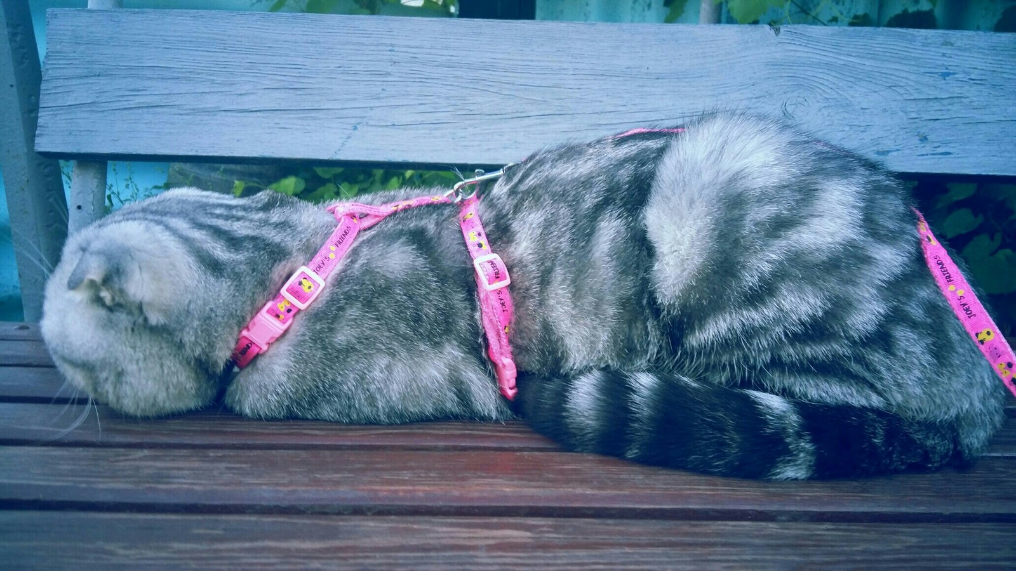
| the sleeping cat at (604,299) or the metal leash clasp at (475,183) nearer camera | The sleeping cat |
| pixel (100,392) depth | 0.30 m |
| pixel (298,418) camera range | 0.31 m |
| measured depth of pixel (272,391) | 0.30 m |
